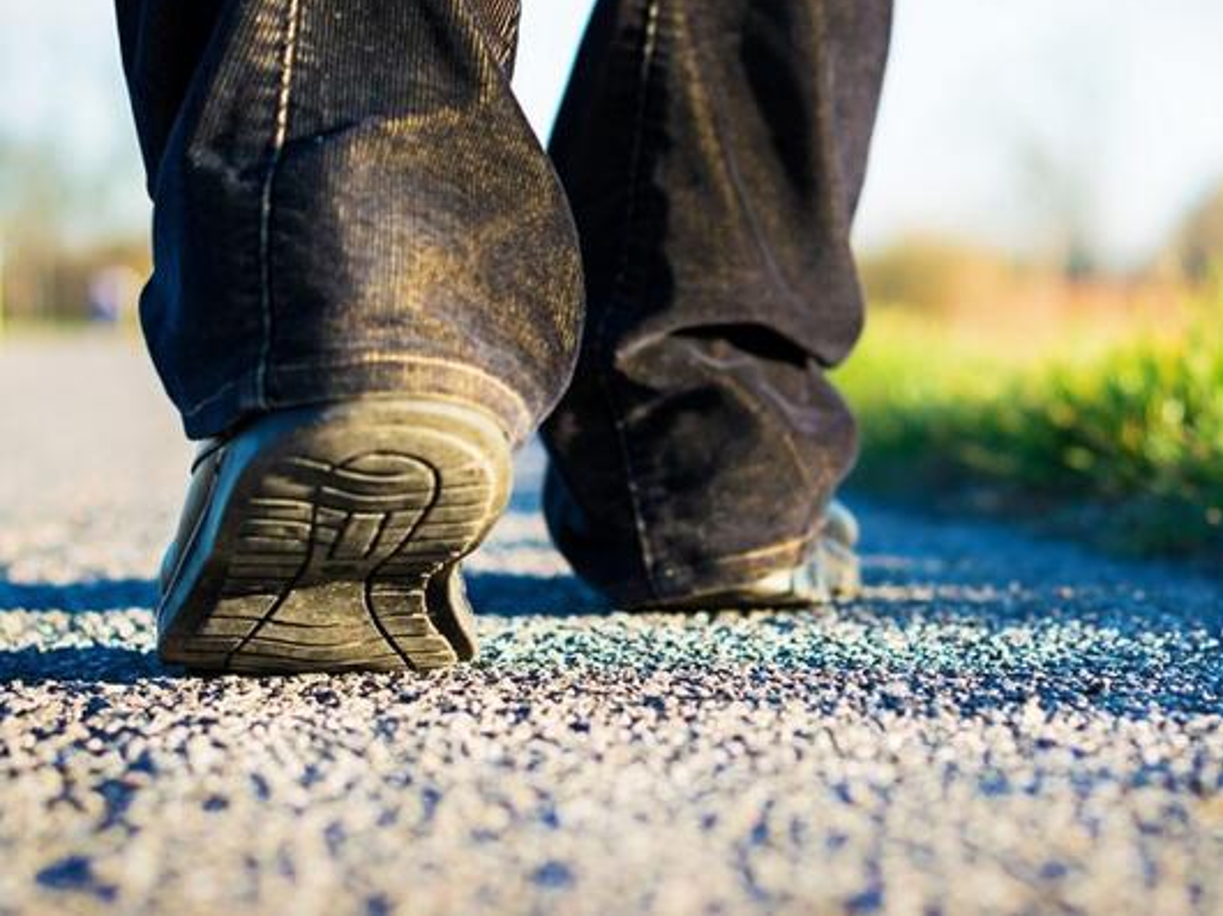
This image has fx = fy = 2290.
Would a 0.21 m slot accommodate the walking shoe @ (335, 541) widthwise? (Y/N)
Y
Looking at this photo, what's the depth of the walking shoe @ (335, 541)?
0.683 m
